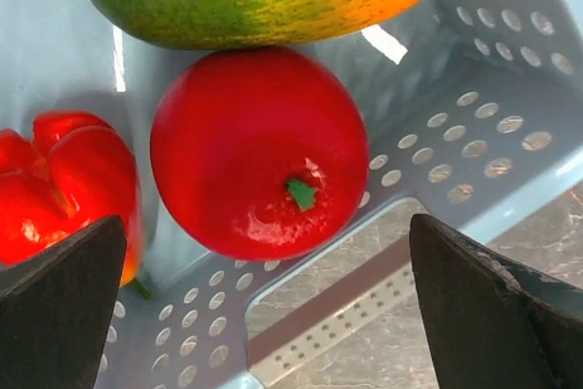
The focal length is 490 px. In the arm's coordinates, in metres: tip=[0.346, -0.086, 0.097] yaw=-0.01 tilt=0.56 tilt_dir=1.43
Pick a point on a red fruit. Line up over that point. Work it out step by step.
Red fruit: at (260, 139)
Spot straight below the gripper: (263, 216)
Gap right in the image: about 0.000 m
Gap up in the image: about 0.025 m
Image right, in the arm's axes = (cos(yaw), sin(yaw)) = (cos(-0.01), sin(-0.01)) = (1.000, -0.010)
Image up, in the arm's axes = (-sin(yaw), cos(yaw)) = (0.010, 1.000)
Move = gap right * image right + gap up * image up = 0.000 * (1.000, -0.010) + 0.025 * (0.010, 1.000) = (0.000, 0.025) m
New position = tip + move = (0.346, -0.086) + (0.000, 0.025) = (0.346, -0.061) m
Length of the move = sqrt(0.000^2 + 0.025^2) = 0.025 m
Lined up before the move (within 0.02 m)? 0.025 >= 0.02, so no
